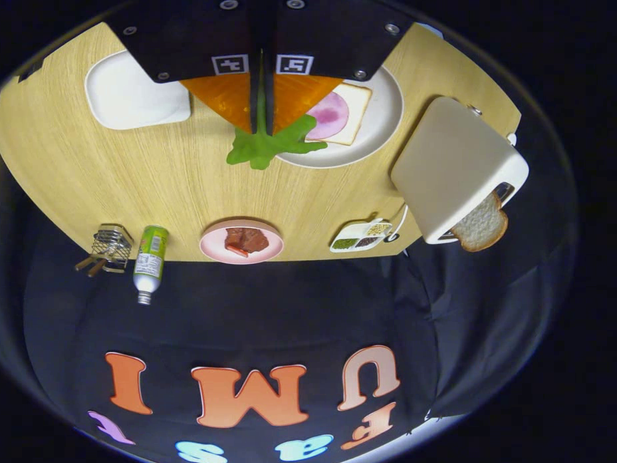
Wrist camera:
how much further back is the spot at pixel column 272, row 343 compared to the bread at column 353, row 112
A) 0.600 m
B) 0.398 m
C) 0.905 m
B

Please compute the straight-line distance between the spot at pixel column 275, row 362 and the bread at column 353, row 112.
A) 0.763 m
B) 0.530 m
A

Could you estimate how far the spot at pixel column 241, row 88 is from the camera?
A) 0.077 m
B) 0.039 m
A

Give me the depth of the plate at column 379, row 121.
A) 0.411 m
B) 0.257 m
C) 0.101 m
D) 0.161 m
B

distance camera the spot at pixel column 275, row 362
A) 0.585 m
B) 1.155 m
A

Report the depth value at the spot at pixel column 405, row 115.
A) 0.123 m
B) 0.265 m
B

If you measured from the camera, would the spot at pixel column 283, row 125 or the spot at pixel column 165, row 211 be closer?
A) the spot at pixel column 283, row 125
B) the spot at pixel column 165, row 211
A

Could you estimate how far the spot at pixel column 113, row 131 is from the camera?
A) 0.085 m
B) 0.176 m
B

